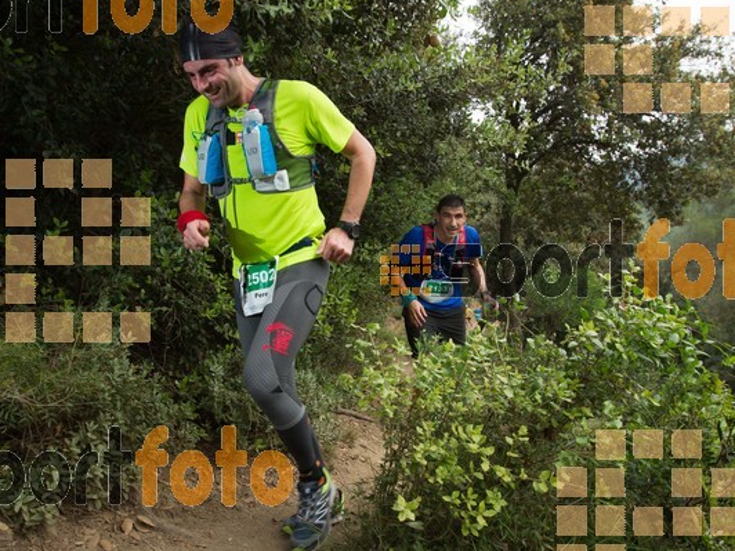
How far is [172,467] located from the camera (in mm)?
4496

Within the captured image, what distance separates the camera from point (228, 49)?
3405 millimetres

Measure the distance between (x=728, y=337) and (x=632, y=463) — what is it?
77.1 feet

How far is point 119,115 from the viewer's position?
16.8ft

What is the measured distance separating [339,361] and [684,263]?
341cm

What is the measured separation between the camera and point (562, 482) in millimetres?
3079

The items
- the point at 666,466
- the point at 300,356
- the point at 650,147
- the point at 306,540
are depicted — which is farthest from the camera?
the point at 650,147

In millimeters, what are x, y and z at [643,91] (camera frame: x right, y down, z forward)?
(6619, -4442, 17335)

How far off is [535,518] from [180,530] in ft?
7.02

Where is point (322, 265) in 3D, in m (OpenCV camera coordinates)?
(-0.24, -0.05, 3.62)

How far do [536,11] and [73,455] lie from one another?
623 inches

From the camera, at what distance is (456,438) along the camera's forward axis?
3.31 m

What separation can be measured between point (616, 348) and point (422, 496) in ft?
3.93

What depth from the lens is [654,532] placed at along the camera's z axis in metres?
3.07

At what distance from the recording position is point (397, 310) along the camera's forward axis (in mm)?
10806

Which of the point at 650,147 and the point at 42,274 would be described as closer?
the point at 42,274

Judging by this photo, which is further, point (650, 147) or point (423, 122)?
point (650, 147)

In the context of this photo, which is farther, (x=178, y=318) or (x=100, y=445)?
(x=178, y=318)

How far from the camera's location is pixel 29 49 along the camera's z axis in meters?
4.77

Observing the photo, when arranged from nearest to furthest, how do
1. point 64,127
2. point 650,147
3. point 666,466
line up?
point 666,466, point 64,127, point 650,147

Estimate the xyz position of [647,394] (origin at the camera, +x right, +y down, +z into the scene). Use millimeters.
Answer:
(1274, 546, 3268)

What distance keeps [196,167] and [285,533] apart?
2217mm

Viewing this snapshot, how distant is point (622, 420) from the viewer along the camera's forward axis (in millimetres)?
3303
